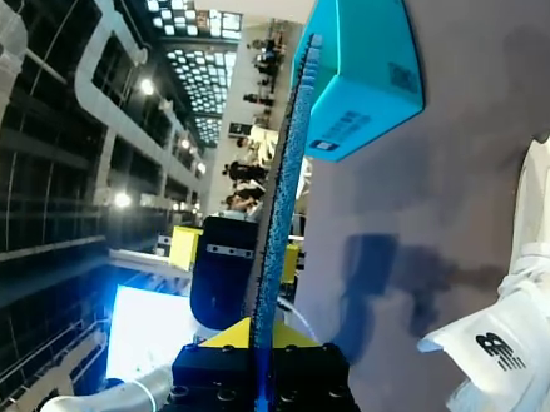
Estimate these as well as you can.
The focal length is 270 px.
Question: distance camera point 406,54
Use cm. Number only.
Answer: 32.4

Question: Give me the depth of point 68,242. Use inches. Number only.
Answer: 185.4

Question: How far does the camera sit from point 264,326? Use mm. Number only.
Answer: 90

